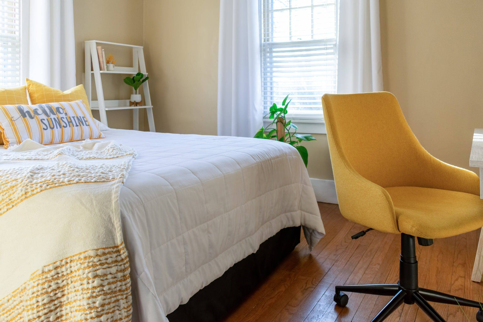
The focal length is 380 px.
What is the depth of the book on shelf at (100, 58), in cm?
347.7
